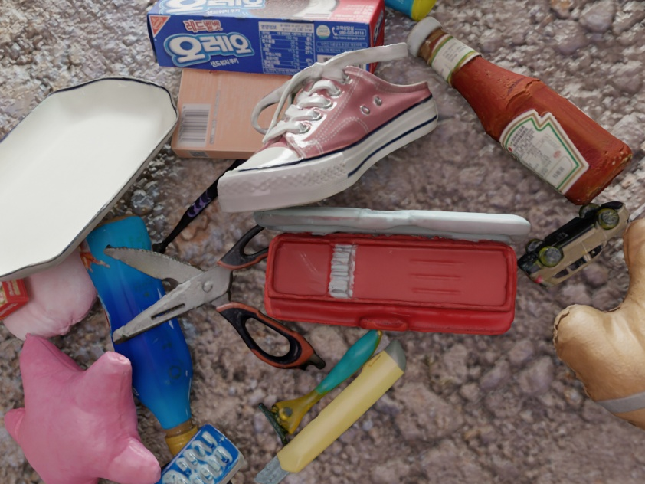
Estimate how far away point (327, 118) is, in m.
0.499
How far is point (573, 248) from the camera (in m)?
0.548
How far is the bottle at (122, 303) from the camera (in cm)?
63.8
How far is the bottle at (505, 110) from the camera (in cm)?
58.3
